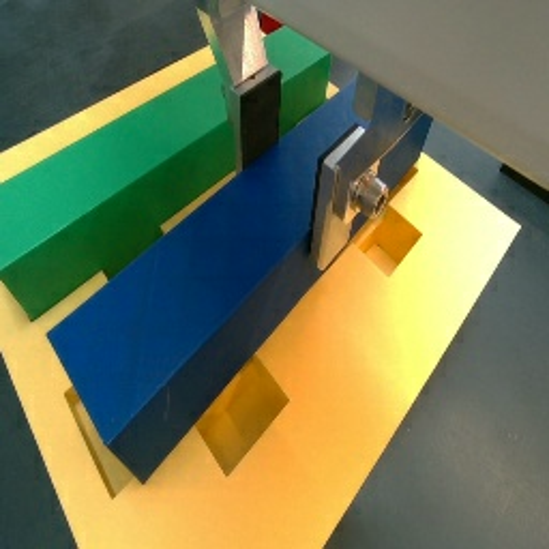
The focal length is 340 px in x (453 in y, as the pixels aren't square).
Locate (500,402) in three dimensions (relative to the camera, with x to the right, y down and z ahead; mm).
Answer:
(137, 55, 195)

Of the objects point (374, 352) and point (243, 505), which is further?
point (374, 352)

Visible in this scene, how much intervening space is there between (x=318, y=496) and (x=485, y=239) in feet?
0.46

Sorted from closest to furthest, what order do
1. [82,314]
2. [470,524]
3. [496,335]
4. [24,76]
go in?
[82,314]
[470,524]
[496,335]
[24,76]

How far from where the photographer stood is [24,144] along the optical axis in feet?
0.66

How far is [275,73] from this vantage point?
0.432ft

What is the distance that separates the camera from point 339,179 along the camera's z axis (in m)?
0.11

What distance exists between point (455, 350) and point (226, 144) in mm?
169

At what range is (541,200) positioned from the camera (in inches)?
10.88

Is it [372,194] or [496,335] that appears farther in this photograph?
[496,335]

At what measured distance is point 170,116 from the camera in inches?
6.87

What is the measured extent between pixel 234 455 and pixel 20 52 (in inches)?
11.64

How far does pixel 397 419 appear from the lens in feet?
0.44

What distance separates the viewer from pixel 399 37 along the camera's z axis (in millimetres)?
56

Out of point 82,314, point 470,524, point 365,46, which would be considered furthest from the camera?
point 470,524

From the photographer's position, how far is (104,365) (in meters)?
0.10

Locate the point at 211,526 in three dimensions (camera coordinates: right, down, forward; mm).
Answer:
(-20, 65, 116)

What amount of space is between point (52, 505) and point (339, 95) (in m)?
0.21

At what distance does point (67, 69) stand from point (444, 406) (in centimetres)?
34.8

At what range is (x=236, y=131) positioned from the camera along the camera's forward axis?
134mm

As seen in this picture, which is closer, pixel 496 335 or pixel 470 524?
pixel 470 524

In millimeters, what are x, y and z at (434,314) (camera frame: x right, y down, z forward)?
(79, 13, 158)

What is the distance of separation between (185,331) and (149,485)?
0.05 m
